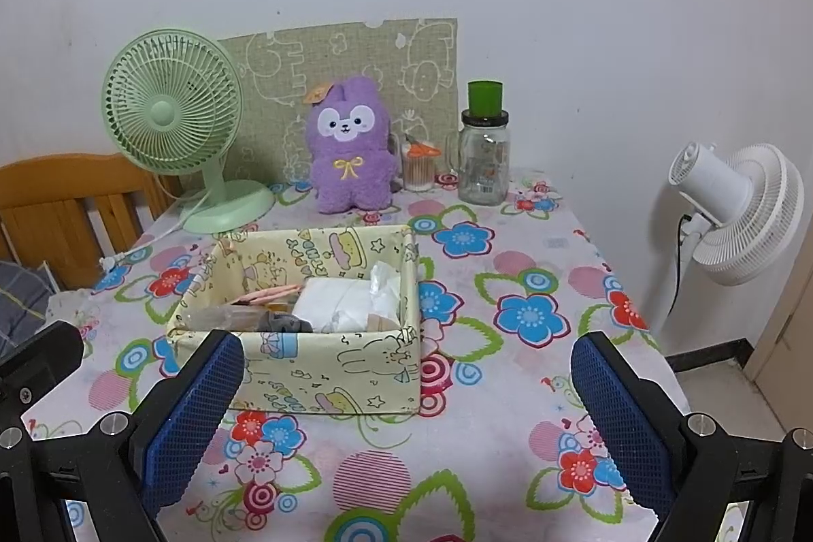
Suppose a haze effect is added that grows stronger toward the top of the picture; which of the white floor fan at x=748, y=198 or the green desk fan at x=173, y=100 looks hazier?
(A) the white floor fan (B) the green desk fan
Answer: (B)
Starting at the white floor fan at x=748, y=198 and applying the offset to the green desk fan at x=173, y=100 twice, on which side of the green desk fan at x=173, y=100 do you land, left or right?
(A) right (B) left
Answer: (B)
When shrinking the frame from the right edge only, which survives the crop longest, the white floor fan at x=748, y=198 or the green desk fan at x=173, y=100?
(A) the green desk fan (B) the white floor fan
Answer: (A)
